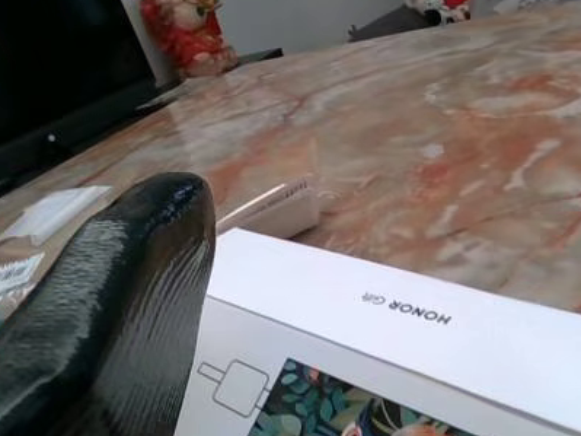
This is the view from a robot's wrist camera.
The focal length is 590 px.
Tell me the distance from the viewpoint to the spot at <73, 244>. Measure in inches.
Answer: approx. 2.9 in
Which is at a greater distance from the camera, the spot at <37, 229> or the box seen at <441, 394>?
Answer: the spot at <37, 229>
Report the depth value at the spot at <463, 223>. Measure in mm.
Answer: approx. 349 mm
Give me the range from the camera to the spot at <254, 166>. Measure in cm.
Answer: approx. 56.9 cm
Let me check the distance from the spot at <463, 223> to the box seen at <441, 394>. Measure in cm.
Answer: approx. 18.0 cm
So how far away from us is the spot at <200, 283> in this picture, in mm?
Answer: approx. 94 mm
